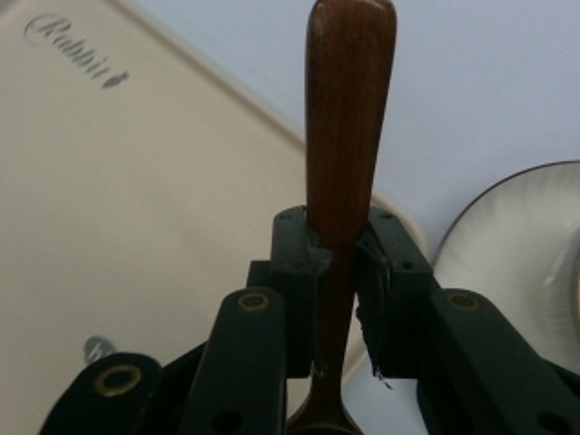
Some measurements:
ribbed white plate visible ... 1
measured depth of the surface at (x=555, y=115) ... 10 inches
